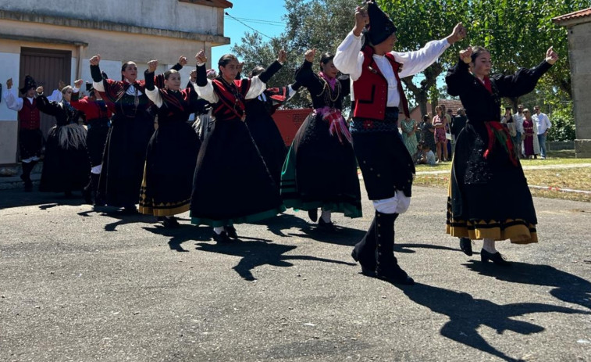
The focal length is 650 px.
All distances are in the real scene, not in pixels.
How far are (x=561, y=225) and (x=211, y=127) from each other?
4.11 meters

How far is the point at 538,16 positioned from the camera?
32094mm

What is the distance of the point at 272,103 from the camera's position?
8.62 m

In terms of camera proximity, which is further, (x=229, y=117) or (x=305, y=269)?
(x=229, y=117)

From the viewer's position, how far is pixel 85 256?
19.6 ft

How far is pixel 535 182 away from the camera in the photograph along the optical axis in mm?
12594

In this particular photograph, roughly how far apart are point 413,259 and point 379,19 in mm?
2111

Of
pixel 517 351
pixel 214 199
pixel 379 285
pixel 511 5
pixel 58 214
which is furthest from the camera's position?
pixel 511 5

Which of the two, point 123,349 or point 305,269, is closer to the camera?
point 123,349

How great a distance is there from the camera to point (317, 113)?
293 inches

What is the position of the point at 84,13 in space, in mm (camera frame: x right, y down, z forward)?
(-5670, -4494, 17469)

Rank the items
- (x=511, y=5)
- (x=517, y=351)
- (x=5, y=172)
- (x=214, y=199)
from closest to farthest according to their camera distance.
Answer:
(x=517, y=351) → (x=214, y=199) → (x=5, y=172) → (x=511, y=5)

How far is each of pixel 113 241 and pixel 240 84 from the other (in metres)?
2.14

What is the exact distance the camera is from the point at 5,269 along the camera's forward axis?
5.43 m

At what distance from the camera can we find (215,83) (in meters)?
6.70

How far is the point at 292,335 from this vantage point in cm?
368

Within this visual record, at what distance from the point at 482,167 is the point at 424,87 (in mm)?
29970

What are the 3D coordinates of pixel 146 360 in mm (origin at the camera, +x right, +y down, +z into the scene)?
(-760, 915, 3309)

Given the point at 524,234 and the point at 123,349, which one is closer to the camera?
the point at 123,349

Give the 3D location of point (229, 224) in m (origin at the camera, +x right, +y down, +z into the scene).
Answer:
(-0.68, 0.44, 6.70)

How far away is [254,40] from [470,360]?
39.4 m

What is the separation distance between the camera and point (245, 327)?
383cm

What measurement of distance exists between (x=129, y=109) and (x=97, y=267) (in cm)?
387
